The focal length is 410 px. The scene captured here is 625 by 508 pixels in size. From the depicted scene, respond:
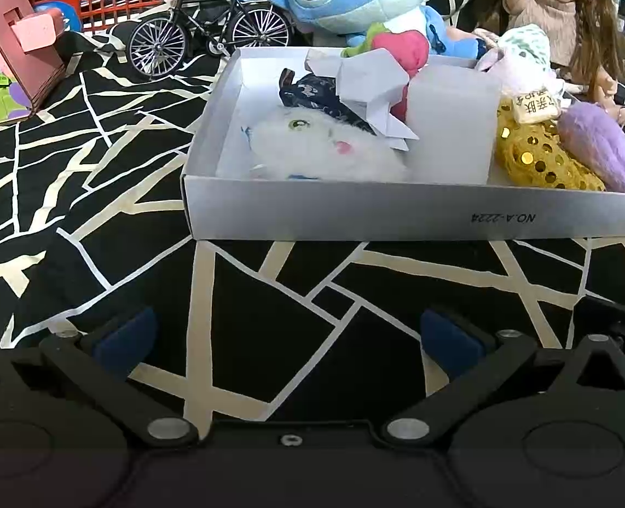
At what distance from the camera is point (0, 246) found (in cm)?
17.2

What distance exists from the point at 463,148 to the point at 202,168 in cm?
13.4

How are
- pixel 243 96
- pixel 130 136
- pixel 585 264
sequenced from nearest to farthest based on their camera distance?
pixel 585 264
pixel 130 136
pixel 243 96

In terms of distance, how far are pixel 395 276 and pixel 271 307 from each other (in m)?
0.056

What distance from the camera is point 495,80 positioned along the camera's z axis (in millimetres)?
205

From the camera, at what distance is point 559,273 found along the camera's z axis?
0.180m

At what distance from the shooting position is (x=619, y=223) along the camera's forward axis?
19.2 centimetres

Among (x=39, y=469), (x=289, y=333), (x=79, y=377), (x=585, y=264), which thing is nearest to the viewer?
(x=39, y=469)

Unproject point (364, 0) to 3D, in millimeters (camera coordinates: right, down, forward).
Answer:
(48, -216, 301)

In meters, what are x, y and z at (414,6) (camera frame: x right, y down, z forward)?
(0.099, -0.228, 0.323)

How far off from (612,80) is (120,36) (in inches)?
21.57

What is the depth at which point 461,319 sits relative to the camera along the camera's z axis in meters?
0.119

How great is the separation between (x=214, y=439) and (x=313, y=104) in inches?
7.48

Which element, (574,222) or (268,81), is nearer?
(574,222)

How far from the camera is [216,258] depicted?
180mm

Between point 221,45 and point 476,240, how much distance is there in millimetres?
325

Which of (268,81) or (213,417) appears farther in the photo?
(268,81)

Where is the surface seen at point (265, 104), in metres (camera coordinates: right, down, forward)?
(-0.036, -0.115, 0.300)

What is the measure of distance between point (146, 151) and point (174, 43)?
0.190 meters

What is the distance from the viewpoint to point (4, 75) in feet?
0.887

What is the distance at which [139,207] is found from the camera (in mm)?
202

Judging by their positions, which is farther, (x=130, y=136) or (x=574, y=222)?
(x=130, y=136)

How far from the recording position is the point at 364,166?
180 mm
